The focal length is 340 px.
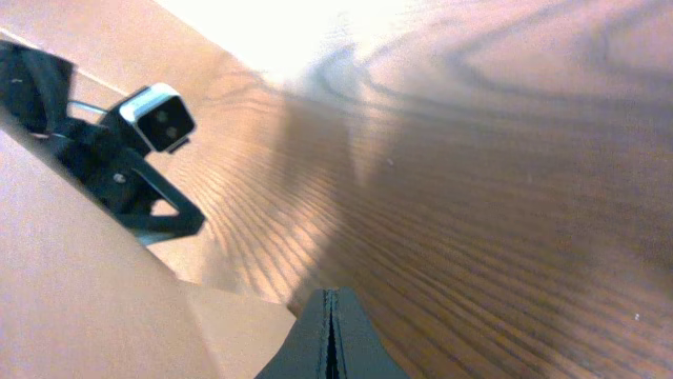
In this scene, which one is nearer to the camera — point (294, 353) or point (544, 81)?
point (294, 353)

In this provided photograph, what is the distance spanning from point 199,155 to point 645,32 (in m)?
0.66

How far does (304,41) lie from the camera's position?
495 millimetres

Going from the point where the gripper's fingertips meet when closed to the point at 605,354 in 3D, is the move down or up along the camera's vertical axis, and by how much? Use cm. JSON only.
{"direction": "down", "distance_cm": 3.1}

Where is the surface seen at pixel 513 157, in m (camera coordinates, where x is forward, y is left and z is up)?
(0.194, -0.103, 0.018)

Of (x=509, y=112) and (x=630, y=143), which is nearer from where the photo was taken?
(x=630, y=143)

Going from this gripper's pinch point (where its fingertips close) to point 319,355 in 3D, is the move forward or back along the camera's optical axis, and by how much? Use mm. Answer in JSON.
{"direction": "back", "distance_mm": 36}

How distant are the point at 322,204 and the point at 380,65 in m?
0.14

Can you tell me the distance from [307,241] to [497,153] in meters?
0.17

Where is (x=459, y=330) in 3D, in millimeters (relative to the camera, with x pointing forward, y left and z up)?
(179, -66, -75)

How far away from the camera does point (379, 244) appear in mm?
243

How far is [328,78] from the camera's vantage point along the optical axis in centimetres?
39.6

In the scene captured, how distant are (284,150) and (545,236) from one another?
0.30 m

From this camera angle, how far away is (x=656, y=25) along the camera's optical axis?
16.6 cm

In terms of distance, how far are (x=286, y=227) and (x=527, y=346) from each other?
0.761ft

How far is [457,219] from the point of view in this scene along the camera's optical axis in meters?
0.20

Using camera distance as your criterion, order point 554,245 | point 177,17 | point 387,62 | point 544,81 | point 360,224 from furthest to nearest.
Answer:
point 177,17
point 387,62
point 360,224
point 544,81
point 554,245

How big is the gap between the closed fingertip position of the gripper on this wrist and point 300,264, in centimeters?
21.0

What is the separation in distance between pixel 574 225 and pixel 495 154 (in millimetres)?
61

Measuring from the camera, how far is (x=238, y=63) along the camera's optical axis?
0.72 meters

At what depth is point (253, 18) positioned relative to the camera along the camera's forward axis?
2.516 ft

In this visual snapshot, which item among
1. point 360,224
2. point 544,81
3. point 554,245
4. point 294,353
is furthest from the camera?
point 360,224

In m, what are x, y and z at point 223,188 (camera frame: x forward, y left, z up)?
(0.509, 0.164, -0.001)

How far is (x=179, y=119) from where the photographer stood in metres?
0.28

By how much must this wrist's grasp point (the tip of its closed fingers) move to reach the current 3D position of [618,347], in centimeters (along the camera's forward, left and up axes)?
(3.8, -11.2, -2.8)

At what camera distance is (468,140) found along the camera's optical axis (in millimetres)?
221

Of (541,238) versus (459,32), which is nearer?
(541,238)
